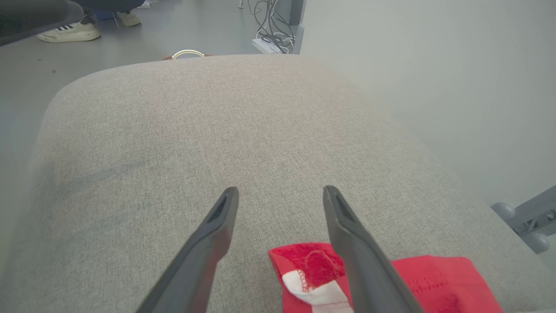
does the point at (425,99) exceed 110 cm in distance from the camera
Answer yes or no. No.
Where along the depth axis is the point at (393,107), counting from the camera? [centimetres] 58.5
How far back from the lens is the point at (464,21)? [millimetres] 410
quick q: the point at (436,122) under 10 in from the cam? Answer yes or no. No.
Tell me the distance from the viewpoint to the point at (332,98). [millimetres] 365
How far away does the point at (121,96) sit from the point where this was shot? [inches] 10.5
